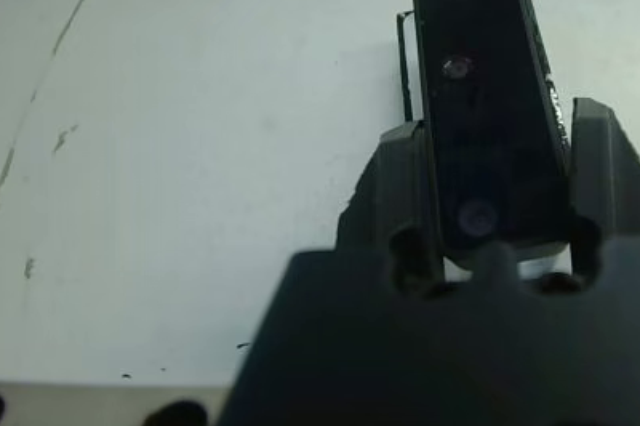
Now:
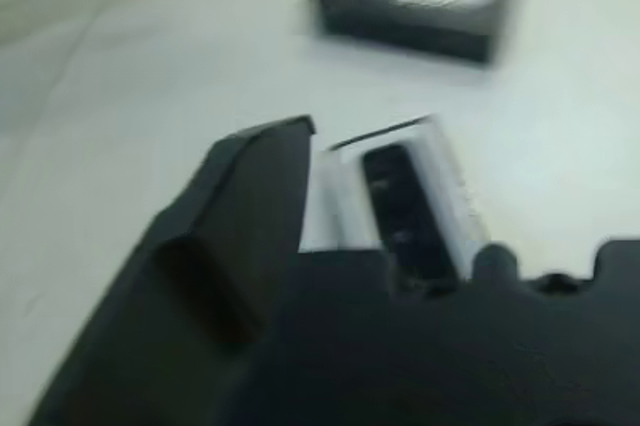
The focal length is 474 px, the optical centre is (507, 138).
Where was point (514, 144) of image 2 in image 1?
[636, 49]
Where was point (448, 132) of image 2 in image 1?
[552, 21]
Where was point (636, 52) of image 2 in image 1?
out of view
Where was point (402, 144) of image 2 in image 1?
hidden
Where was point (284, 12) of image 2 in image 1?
out of view
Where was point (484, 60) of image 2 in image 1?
out of view
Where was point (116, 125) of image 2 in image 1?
out of view
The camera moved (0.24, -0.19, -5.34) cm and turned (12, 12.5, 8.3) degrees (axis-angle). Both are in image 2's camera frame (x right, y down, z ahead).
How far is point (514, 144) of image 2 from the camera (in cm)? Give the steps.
Match in image 1: (636, 49)
Lens distortion: small
Corrected for the turn = (636, 49) rotated by (-12, -12.5, -8.3) degrees = (522, 141)
Parallax in x = 522 - 514 = 8 px, too small to triangulate
Depth by eye ≈ 24.3 cm
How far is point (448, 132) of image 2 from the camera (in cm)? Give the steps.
Match in image 1: (552, 21)
Lens distortion: small
Corrected for the turn = (552, 21) rotated by (-12, -12.5, -8.3) degrees = (438, 125)
Parallax in x = 438 - 448 = -10 px
Pixels from centre = 438 - 507 = -69 px
Depth = (focal length · move right - pixels from centre · move ahead) / parallax = (474 · 0.24 - (-69) · (-5.34)) / (-10) = (113.76 - 368.46) / (-10) = -254.7 / (-10) = 25.5 cm
